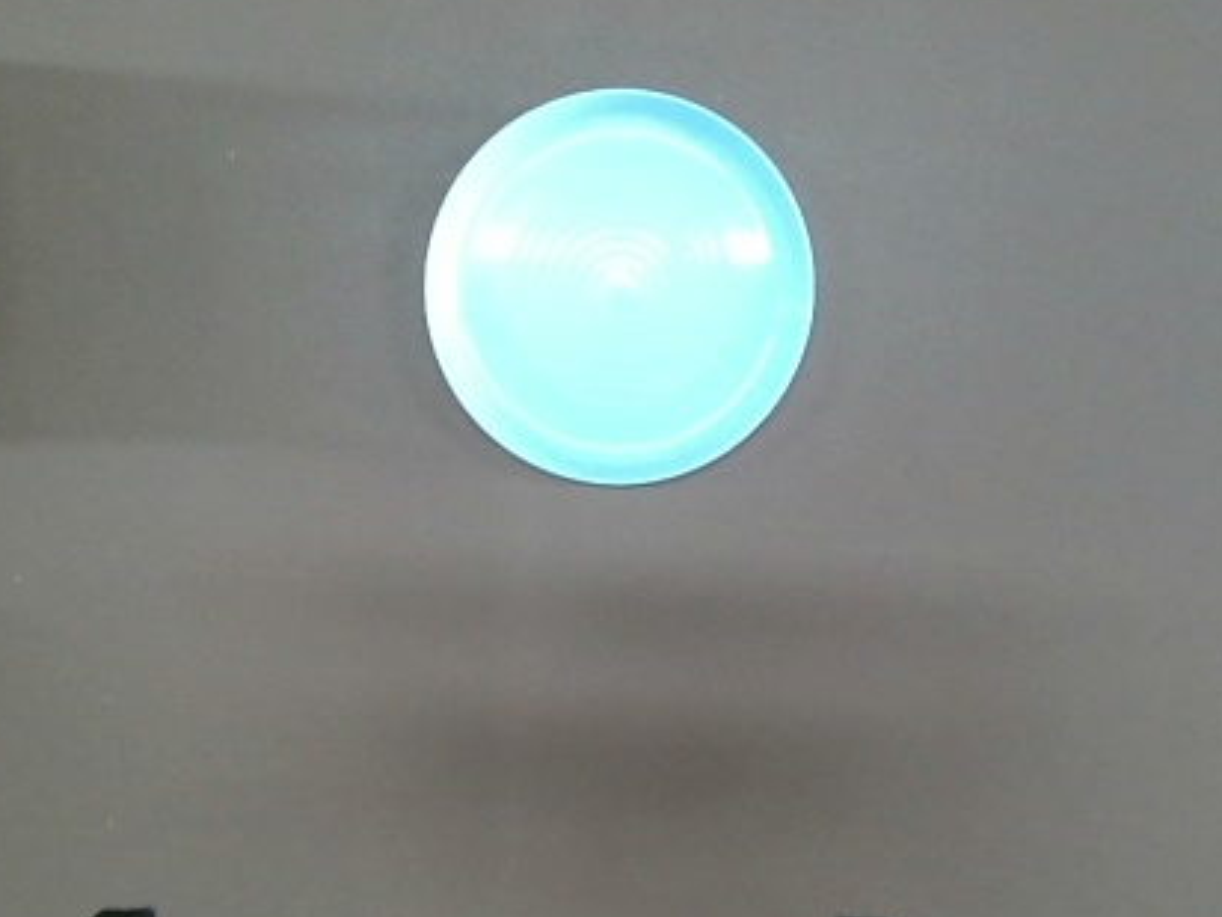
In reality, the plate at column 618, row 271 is 18.7cm wide.
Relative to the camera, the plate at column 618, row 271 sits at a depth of 55.7cm.
